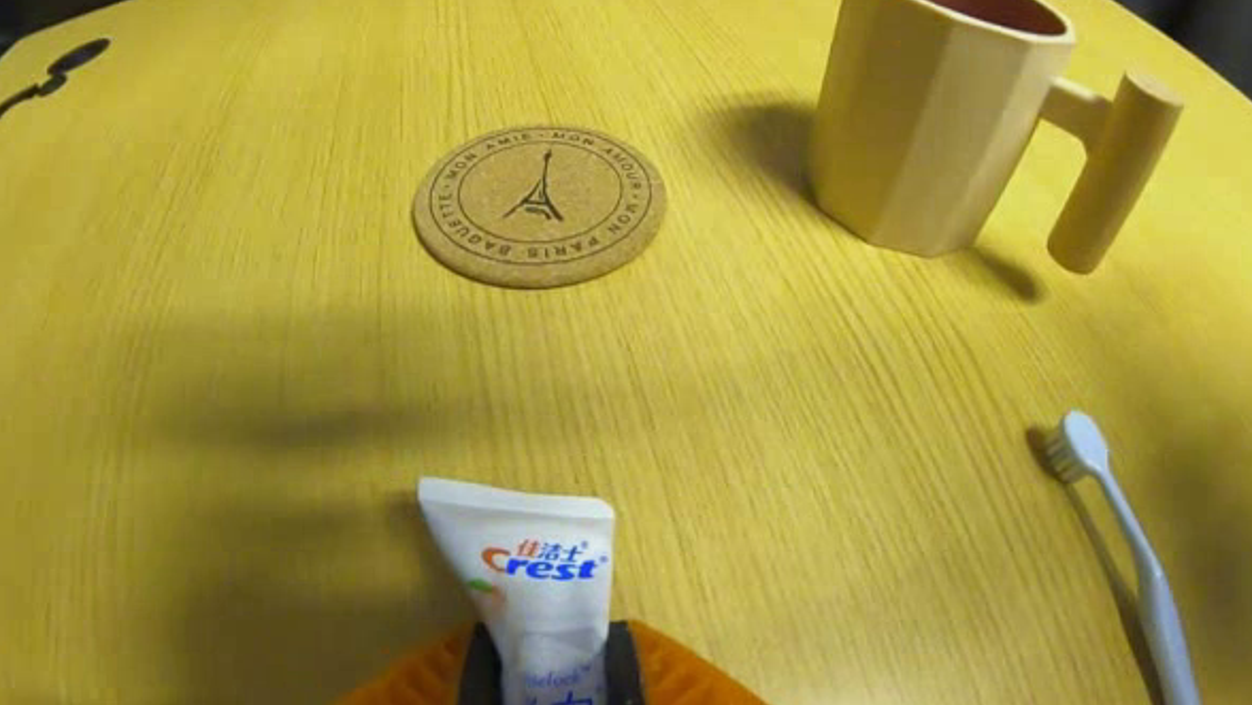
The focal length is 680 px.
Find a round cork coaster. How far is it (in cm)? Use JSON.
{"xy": [535, 216], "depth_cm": 22.8}
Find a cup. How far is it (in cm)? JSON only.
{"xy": [952, 45], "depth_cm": 14.6}
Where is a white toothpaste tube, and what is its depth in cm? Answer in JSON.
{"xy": [526, 546], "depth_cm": 14.5}
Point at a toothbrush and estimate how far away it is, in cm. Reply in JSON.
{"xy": [1076, 450], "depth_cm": 15.2}
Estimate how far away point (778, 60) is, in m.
0.303
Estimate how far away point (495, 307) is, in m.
0.204
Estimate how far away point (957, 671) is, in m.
0.128
